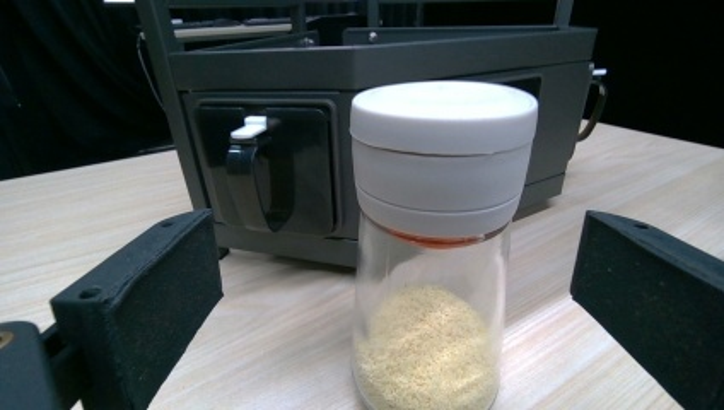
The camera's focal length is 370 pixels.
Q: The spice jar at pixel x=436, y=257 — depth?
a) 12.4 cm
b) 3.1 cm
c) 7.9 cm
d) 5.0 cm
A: c)
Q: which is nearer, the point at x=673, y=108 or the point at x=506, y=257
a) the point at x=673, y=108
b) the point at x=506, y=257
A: b)
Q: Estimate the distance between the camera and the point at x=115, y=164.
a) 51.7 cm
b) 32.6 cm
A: b)
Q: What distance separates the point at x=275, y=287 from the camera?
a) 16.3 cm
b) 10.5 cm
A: a)
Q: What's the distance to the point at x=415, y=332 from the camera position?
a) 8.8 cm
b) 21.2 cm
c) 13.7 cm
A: a)
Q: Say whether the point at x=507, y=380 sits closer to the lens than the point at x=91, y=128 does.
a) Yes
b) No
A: a)
